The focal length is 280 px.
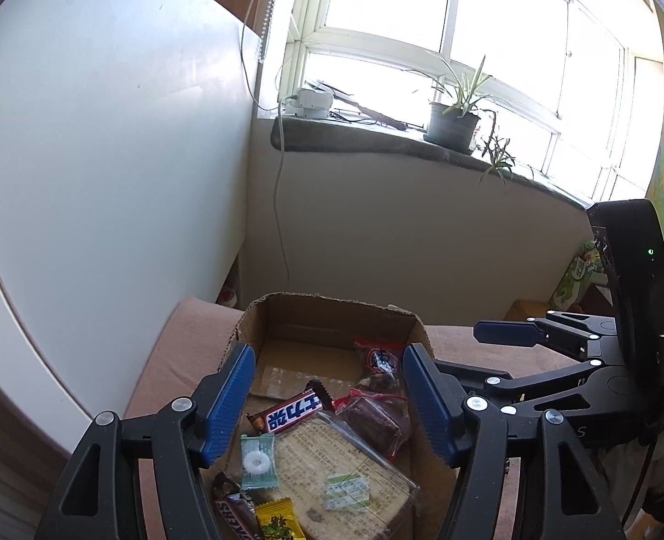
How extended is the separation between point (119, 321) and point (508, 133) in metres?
1.835

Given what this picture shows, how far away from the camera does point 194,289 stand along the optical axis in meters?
0.398

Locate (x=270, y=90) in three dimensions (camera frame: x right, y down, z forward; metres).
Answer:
(-0.160, -0.474, 0.630)

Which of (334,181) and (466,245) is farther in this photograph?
(466,245)

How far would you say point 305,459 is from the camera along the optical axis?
0.164 m

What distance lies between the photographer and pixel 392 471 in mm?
157

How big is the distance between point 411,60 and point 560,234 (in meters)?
1.034

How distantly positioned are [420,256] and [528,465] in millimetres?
760

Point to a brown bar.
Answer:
(238, 521)

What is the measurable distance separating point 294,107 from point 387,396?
67.0cm

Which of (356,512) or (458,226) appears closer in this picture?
(356,512)

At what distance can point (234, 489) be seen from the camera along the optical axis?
137mm

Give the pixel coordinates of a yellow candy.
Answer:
(282, 533)

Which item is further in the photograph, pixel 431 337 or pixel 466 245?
pixel 466 245

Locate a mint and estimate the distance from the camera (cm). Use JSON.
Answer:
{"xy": [257, 461], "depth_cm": 15.5}

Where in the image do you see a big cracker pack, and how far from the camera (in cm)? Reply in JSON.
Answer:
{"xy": [349, 480], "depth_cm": 15.3}

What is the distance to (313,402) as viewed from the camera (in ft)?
0.707

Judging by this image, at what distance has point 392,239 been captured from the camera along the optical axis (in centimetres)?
74.3

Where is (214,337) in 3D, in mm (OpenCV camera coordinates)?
(-131, 76, 292)

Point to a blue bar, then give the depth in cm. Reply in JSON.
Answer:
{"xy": [291, 413], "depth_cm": 20.7}

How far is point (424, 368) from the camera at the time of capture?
3.54 inches

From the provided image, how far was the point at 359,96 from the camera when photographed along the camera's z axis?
1.175 meters
